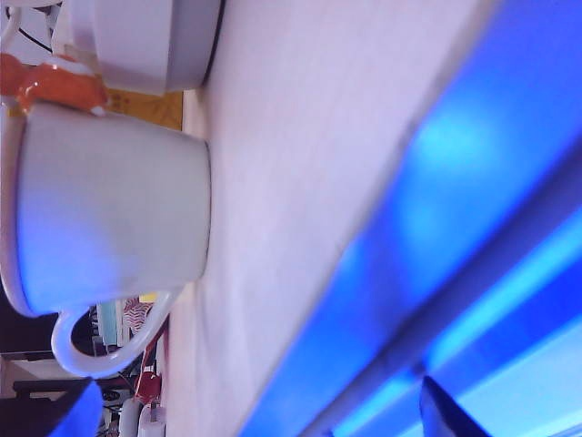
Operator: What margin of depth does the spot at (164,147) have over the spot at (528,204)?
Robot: 133 mm.
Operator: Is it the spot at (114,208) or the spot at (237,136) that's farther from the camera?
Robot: The spot at (114,208).
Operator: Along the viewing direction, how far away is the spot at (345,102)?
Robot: 66 mm.
